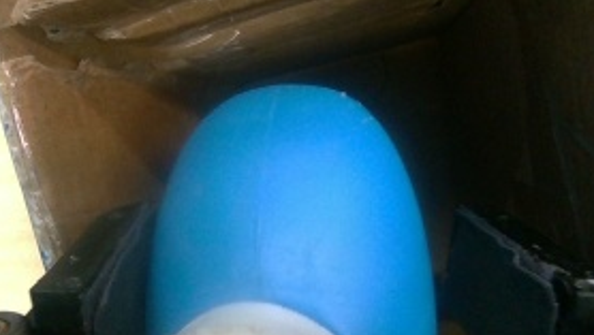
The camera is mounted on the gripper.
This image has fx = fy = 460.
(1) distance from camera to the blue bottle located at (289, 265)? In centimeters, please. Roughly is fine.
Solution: roughly 7 cm
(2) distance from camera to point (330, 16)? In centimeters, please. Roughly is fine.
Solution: roughly 14 cm
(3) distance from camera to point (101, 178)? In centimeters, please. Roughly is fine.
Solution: roughly 8 cm
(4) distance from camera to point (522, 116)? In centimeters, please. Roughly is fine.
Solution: roughly 12 cm
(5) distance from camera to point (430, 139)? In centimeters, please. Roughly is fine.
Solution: roughly 22 cm
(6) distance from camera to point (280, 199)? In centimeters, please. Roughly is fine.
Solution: roughly 7 cm
